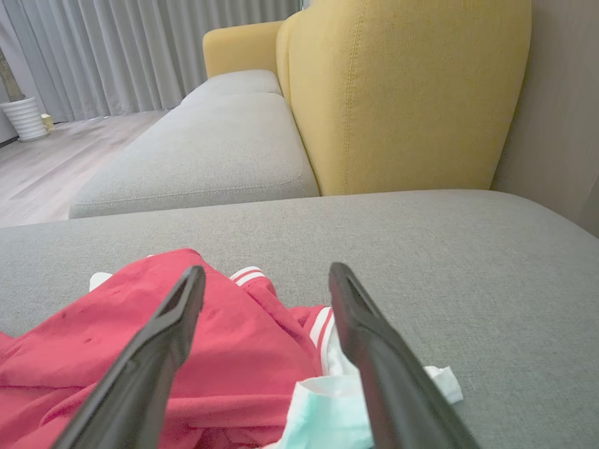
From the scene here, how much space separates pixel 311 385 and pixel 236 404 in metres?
0.044

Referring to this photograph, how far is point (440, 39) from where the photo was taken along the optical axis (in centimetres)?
49.0

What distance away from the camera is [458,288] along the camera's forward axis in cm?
29.6

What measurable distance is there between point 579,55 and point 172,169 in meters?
0.718

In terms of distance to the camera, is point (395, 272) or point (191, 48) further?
point (191, 48)

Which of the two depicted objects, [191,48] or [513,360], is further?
[191,48]

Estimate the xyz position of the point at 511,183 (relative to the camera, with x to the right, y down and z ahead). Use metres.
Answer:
(0.384, -0.074, 0.607)

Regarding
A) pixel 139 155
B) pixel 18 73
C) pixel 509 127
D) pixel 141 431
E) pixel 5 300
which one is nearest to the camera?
pixel 141 431

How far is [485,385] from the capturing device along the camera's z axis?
217 millimetres

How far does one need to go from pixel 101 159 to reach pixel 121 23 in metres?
2.051

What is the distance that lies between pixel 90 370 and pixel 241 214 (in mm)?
290

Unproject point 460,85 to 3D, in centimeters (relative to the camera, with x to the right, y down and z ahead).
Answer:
(24.9, -21.7, 52.3)

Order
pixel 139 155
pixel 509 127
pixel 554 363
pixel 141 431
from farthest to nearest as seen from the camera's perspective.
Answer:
pixel 139 155 → pixel 509 127 → pixel 554 363 → pixel 141 431

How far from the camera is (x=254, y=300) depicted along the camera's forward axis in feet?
0.702

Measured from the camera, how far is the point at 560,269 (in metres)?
0.325

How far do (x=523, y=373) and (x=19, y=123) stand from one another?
3.974m

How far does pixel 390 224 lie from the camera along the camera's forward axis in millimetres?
400

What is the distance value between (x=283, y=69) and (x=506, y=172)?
1410 millimetres

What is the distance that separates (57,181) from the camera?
5.646 feet

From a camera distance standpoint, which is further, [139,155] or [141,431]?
[139,155]

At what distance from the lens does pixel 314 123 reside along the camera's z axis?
74.3 centimetres

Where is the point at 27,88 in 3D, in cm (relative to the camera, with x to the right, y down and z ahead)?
(-300.8, -153.3, 310.4)

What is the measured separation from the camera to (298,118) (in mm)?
1106
